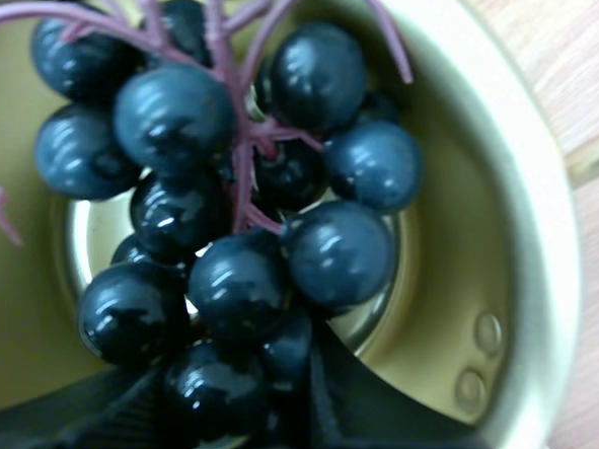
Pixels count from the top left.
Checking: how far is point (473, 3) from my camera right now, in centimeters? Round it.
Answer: 13 cm
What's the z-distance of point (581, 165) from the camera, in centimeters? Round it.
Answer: 13 cm
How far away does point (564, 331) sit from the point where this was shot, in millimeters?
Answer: 71 mm
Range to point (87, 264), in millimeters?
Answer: 150 mm
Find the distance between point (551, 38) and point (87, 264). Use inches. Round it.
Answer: 7 in
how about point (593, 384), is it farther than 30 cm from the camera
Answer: No
